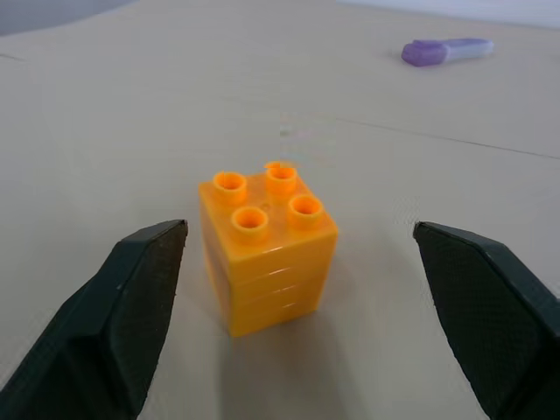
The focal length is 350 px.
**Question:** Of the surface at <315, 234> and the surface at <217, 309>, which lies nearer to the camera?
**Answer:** surface at <315, 234>

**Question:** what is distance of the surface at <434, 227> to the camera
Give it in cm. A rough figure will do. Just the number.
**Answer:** 9

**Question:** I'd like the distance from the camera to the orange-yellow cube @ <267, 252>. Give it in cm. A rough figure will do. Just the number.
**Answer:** 9

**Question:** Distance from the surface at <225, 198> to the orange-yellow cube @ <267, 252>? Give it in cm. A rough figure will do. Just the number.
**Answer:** 2

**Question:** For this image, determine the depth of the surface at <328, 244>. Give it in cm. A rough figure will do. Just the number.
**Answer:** 10

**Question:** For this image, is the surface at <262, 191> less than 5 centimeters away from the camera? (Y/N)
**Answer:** N

